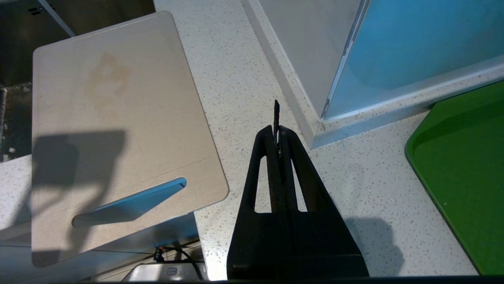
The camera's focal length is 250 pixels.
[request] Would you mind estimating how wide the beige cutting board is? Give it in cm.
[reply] approximately 24.7 cm
